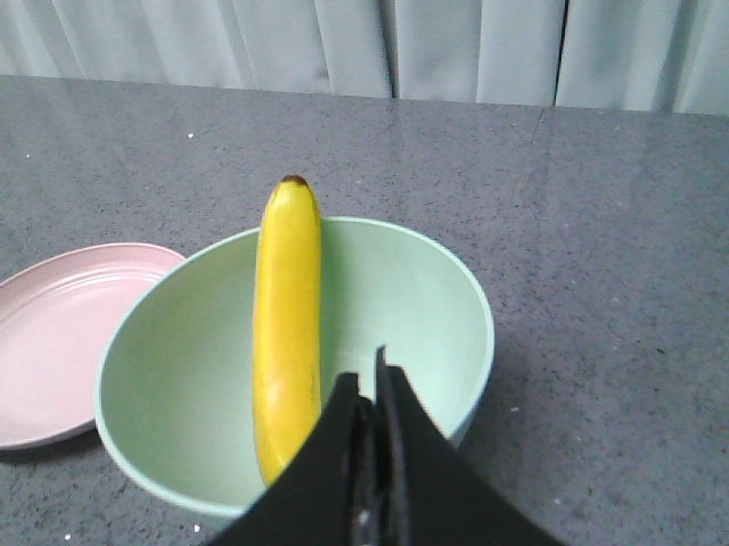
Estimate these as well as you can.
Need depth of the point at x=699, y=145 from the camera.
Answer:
56.2 centimetres
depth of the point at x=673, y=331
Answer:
38.2 centimetres
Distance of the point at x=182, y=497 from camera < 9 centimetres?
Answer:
no
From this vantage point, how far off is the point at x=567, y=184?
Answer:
53.3 centimetres
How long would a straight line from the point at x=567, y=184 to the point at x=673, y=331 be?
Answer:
19.3 centimetres
